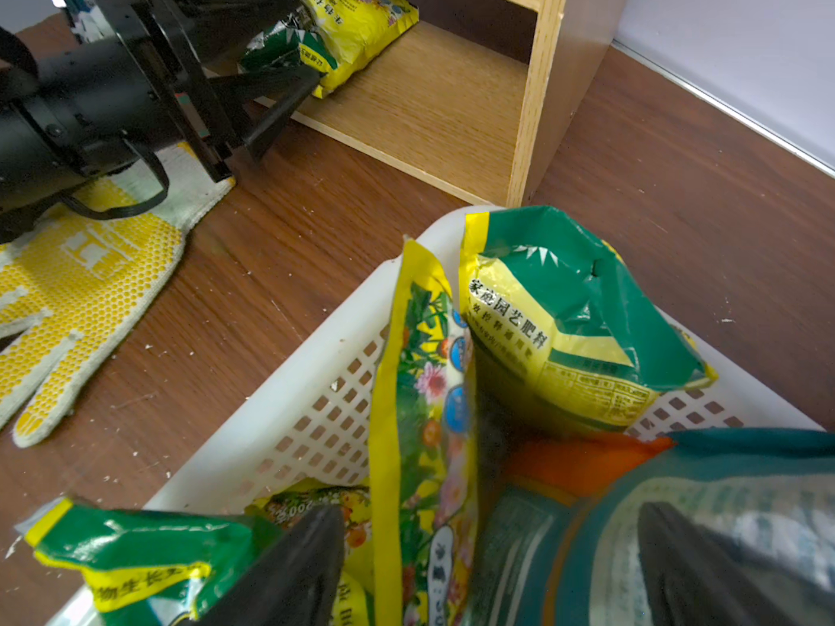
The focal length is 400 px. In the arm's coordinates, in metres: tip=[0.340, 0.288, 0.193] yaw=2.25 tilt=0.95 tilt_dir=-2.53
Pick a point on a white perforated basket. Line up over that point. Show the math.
White perforated basket: pixel (293, 435)
Spot straight below the gripper: (459, 525)
Offset right in the image: about -0.072 m
Offset up in the image: about 0.032 m
Image right, in the arm's axes = (cos(yaw), sin(yaw)) = (cos(2.25), sin(2.25)) = (-0.628, 0.778)
Image up, in the arm's axes = (-sin(yaw), cos(yaw)) = (-0.778, -0.628)
Move = offset right * image right + offset up * image up = -0.072 * (-0.628, 0.778) + 0.032 * (-0.778, -0.628) = (0.020, -0.076) m
New position = tip + move = (0.340, 0.288) + (0.020, -0.076) = (0.360, 0.212) m
Distance to move = sqrt(0.020^2 + (-0.076)^2) = 0.079 m
Lined up already (within 0.02 m)? 0.079 >= 0.02, so no
